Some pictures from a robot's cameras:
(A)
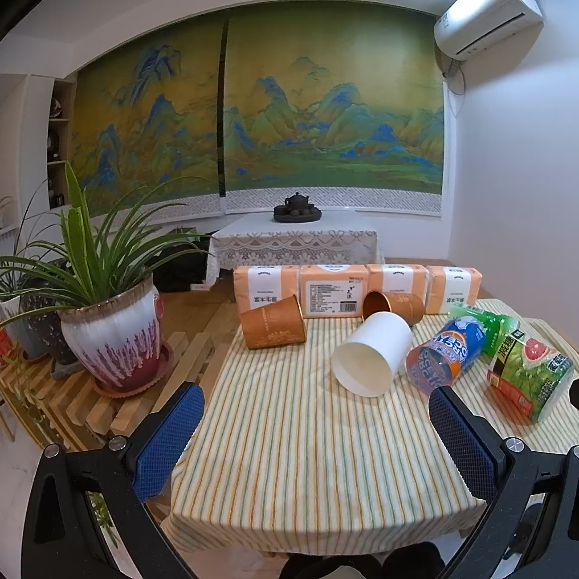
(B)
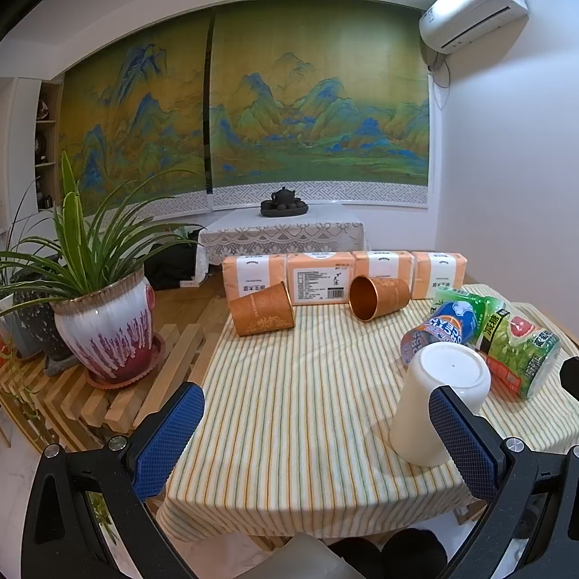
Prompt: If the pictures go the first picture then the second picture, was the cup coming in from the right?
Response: no

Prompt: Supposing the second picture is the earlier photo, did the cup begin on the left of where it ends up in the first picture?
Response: no

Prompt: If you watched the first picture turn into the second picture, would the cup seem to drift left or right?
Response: right

